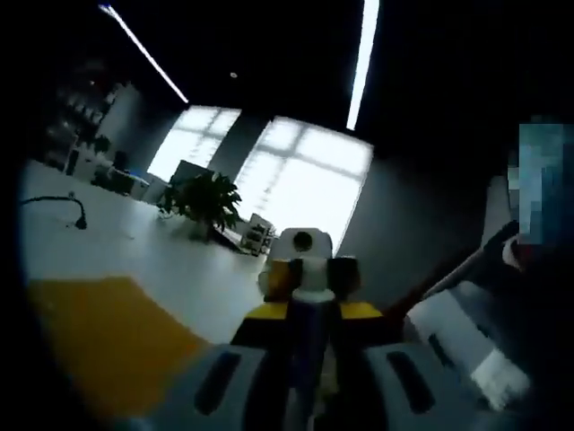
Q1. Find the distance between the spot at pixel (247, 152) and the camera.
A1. 295.3 cm

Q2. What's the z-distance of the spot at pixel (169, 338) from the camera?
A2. 14.2 cm

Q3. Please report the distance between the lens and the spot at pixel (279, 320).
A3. 8.6 cm

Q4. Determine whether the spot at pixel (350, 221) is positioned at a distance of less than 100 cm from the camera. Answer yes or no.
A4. No

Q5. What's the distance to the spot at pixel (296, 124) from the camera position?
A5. 306.2 cm

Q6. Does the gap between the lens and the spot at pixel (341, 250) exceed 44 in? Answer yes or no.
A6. Yes

